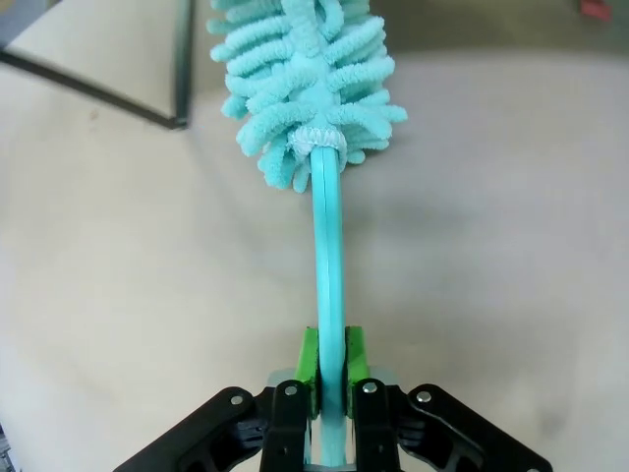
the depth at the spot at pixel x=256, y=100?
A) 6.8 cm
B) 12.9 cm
B
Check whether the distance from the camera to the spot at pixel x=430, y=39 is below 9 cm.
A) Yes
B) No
B
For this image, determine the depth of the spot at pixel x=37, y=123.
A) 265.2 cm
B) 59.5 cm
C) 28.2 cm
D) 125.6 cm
C
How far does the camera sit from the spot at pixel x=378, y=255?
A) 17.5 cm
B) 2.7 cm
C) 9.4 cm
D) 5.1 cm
A
